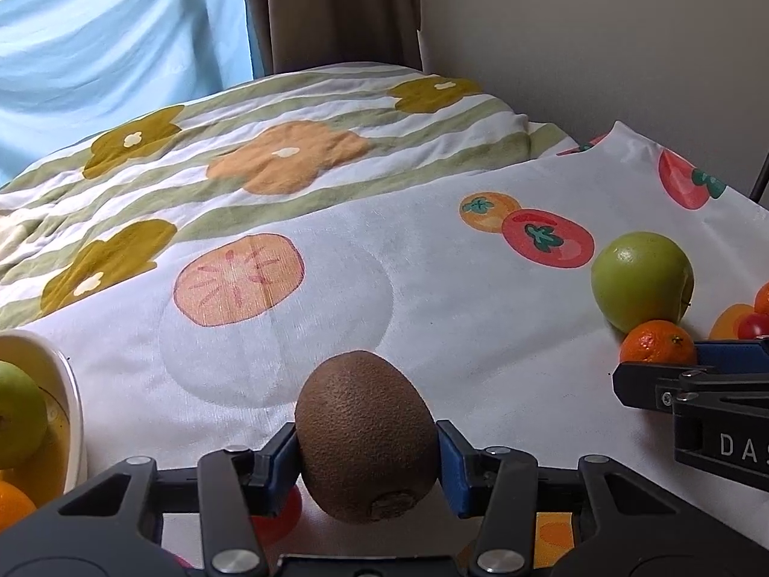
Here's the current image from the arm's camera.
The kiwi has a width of 4.3 centimetres.
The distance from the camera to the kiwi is 12.8 centimetres.
